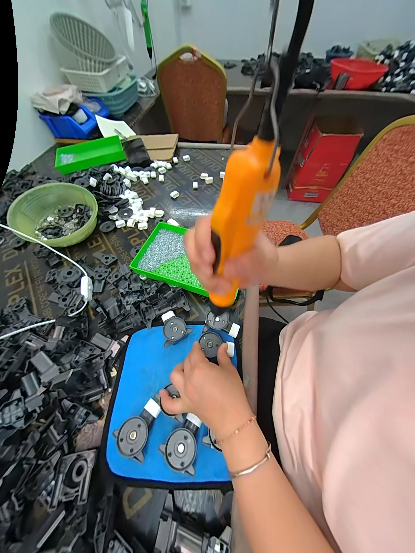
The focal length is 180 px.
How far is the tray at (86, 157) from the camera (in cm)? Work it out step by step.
Opposite edges: (54, 163), (123, 147)
Real size: about 27.9 cm
Size in the image = sqrt((123 - 54)^2 + (163 - 147)^2) = 71 px
Distance from the camera = focal length * real size / size in the image = 180 * 27.9 / 71 = 70.7 cm
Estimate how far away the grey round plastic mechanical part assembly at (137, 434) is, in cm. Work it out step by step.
Opposite edges: (151, 398), (129, 458)
Real size: about 9.7 cm
Size in the image = sqrt((151 - 129)^2 + (458 - 398)^2) = 64 px
Distance from the camera = focal length * real size / size in the image = 180 * 9.7 / 64 = 27.3 cm
